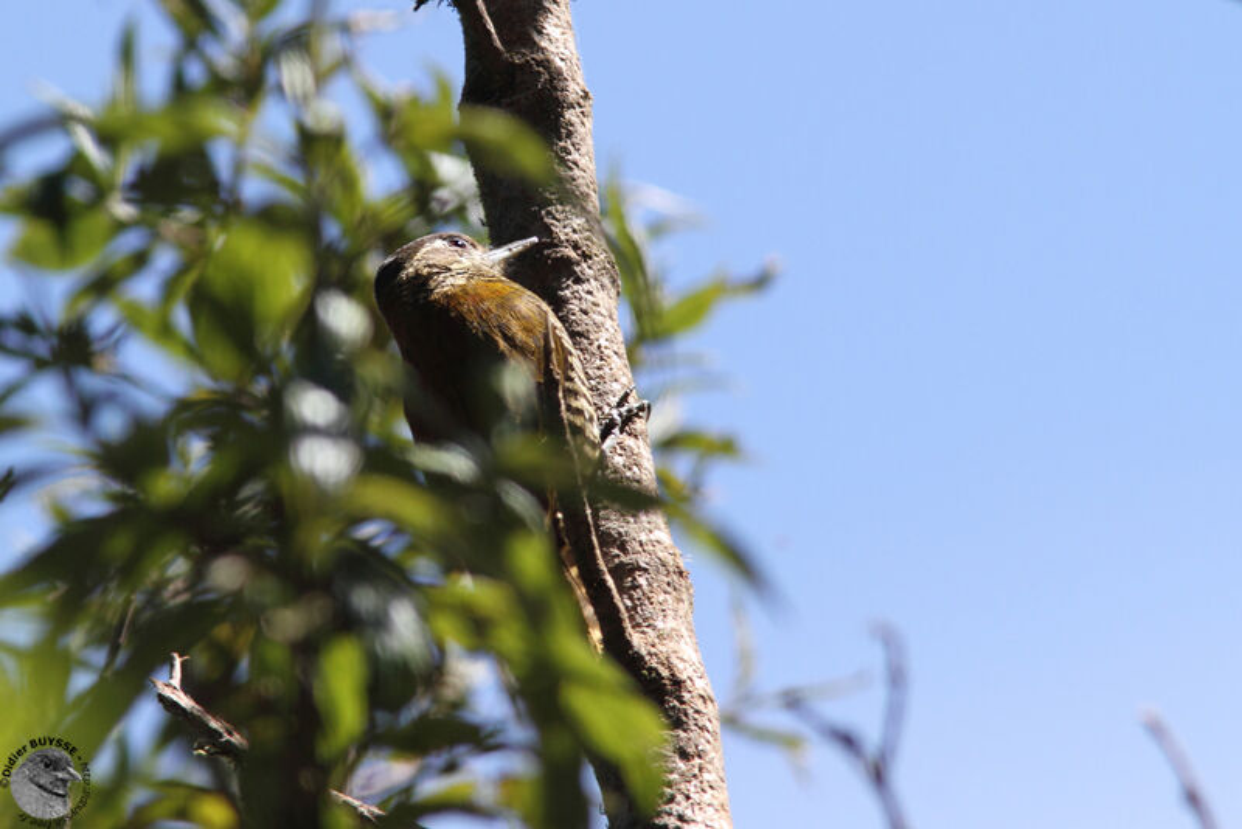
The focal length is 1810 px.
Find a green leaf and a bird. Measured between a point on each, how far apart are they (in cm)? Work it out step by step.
Green leaf: pixel (249, 297), depth ≈ 44.5 cm
Bird: pixel (464, 364), depth ≈ 65.5 cm
Gap in the image plane ≈ 3.7 cm
Depth gap = 65.5 − 44.5 = 21.0 cm
Total distance = √(gap in the image plane² + depth gap²) = √(3.7² + 21.0²) = 21.3 cm
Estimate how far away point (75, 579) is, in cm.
40.9
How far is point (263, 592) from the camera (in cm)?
41.8
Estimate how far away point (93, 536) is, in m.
0.42
